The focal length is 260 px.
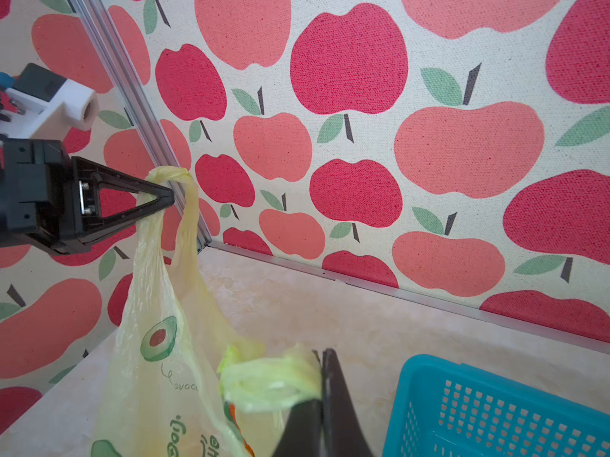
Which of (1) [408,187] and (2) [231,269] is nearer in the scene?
(1) [408,187]

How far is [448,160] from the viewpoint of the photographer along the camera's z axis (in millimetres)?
370

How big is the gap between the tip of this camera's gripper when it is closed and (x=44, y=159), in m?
0.238

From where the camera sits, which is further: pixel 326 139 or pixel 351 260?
pixel 351 260

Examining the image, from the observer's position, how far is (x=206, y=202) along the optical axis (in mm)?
730

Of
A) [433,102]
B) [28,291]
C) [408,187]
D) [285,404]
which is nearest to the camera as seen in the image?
[285,404]

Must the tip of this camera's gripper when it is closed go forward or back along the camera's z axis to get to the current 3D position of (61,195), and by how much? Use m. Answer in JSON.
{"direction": "forward", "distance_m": 0.114}

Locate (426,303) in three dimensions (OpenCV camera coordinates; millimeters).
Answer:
(243, 138, 499)

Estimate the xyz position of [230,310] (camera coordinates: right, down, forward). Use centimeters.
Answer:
(-15.8, 16.5, 57.3)

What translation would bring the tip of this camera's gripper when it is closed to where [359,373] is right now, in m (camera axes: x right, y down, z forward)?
(0.085, 0.172, 0.324)

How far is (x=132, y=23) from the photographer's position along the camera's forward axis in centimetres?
50.8

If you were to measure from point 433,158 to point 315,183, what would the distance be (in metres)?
0.220

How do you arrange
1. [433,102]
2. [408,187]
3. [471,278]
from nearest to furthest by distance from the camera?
[433,102] → [408,187] → [471,278]

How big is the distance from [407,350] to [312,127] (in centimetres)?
39.5

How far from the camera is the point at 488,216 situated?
383mm

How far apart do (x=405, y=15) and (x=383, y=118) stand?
0.397 ft

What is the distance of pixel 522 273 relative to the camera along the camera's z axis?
0.402m

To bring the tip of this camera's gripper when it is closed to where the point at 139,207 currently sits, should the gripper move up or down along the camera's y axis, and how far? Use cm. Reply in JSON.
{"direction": "up", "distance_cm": 6.6}

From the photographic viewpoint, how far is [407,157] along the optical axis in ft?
1.301

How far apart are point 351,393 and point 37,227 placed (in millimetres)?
408

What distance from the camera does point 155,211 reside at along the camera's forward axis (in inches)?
10.30

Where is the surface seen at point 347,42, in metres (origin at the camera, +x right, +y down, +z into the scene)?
(0.062, -0.250, 0.353)

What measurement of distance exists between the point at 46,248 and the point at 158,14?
0.468 meters

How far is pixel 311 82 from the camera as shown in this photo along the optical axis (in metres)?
0.407

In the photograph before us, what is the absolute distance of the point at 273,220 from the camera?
635mm

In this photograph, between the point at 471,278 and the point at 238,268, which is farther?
the point at 238,268

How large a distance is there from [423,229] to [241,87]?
1.362 ft
